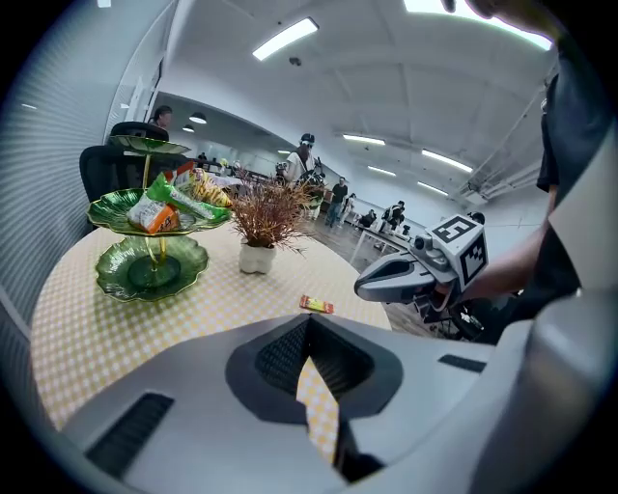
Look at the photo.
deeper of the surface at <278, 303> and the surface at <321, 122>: surface at <321, 122>
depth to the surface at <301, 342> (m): 0.091
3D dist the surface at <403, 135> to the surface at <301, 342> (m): 5.070
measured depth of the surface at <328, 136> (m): 4.199
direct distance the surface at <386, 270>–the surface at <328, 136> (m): 5.441
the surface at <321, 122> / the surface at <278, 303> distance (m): 5.208
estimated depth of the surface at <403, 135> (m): 3.083
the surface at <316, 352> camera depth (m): 0.093
